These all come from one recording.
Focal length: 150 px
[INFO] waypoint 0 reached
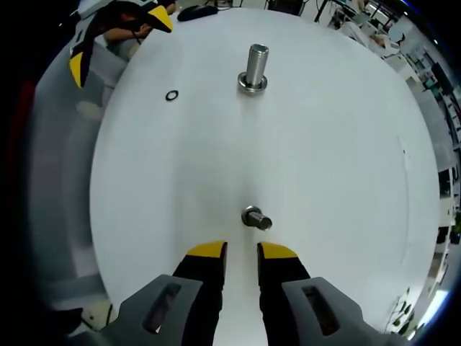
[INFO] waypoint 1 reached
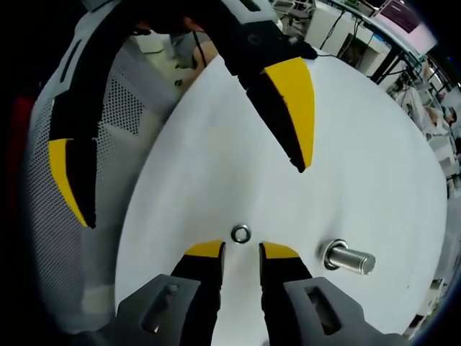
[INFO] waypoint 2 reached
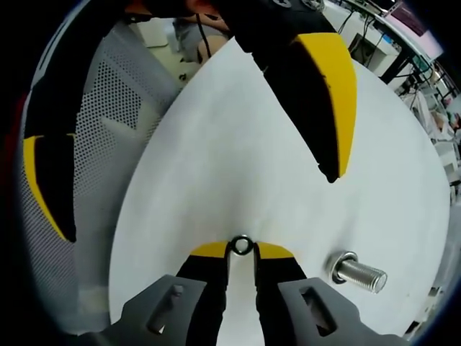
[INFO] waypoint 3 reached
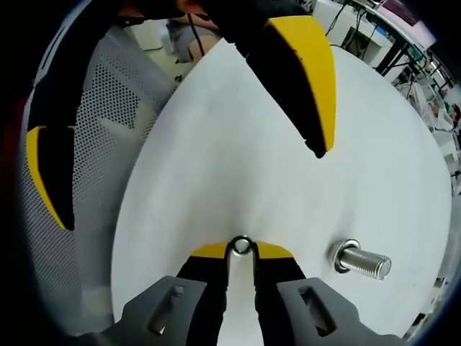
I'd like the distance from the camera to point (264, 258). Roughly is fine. 8 cm.
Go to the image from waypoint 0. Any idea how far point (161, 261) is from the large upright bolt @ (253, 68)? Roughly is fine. 23 cm.
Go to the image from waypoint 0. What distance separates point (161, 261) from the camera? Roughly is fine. 13 cm.
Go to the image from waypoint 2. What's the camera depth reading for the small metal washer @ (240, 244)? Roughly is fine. 12 cm.
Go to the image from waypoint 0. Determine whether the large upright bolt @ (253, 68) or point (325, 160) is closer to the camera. The large upright bolt @ (253, 68).
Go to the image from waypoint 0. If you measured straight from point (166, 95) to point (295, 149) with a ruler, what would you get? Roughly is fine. 18 cm.
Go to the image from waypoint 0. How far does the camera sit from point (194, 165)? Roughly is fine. 15 cm.
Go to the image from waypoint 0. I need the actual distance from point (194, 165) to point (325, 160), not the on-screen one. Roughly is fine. 15 cm.
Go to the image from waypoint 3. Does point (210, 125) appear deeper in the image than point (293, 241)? Yes.
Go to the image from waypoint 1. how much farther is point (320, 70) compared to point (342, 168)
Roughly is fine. 5 cm.
